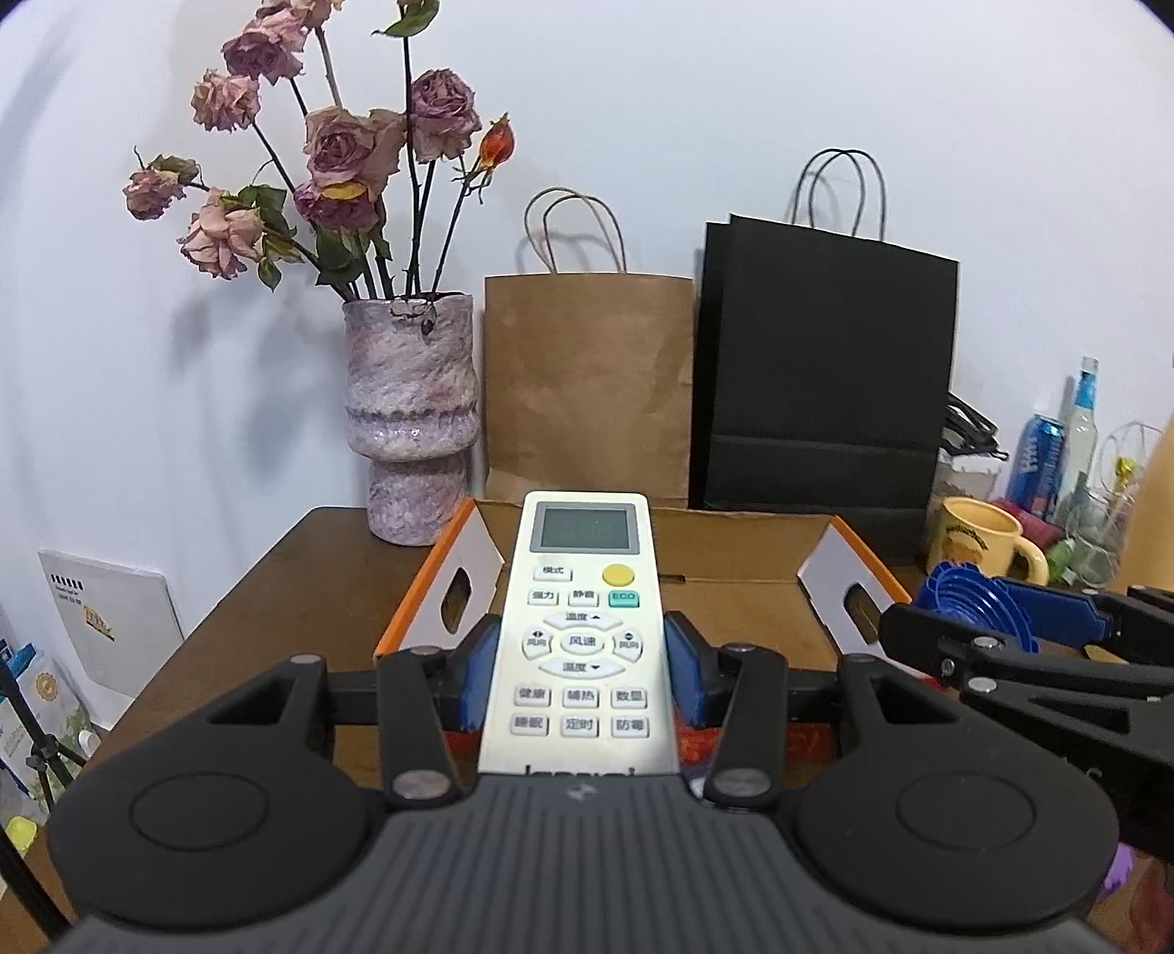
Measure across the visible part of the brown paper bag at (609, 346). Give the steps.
Physical size ≈ 20.4 cm
Opposite edges: (485, 343), (691, 349)
Size in pixels = √((691 − 485)² + (349 − 343)²) = 206 px
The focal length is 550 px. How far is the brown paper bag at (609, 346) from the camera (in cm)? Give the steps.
Distance from the camera = focal length × physical size / size in pixels = 550 × 20.4 / 206 = 54.5 cm
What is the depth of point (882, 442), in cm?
47.8
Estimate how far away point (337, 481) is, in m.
0.625
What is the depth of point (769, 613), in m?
0.436
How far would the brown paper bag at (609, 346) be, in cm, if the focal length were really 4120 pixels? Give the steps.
Distance from the camera = focal length × physical size / size in pixels = 4120 × 20.4 / 206 = 408.0 cm
